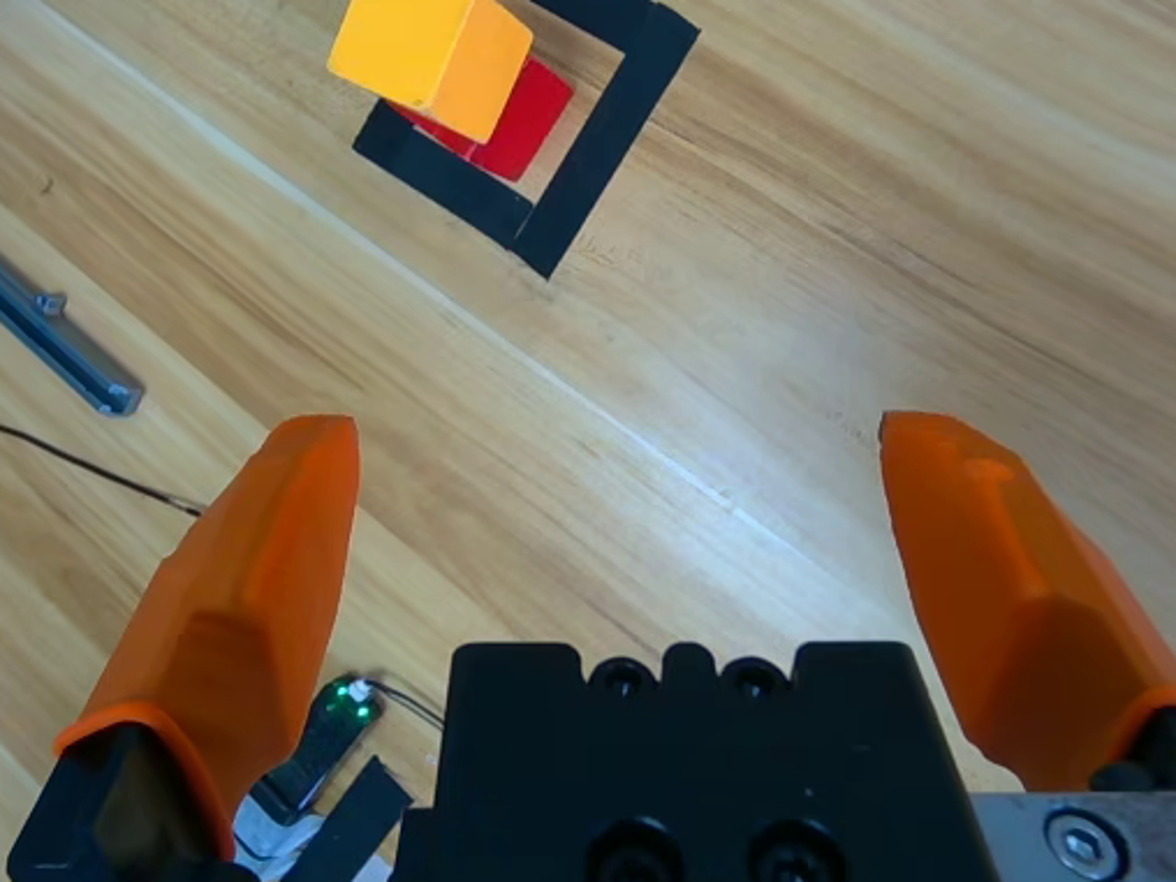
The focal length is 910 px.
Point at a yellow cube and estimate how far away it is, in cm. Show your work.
Location: (429, 28)
Edges: (348, 4), (516, 83)
Size in the image = sqrt((516 - 348)^2 + (83 - 4)^2) = 186 px
Physical size: about 5.5 cm
Distance = focal length * physical size / size in the image = 910 * 5.5 / 186 = 26.9 cm
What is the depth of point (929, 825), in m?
0.067
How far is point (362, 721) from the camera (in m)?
0.358
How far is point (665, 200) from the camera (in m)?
0.320
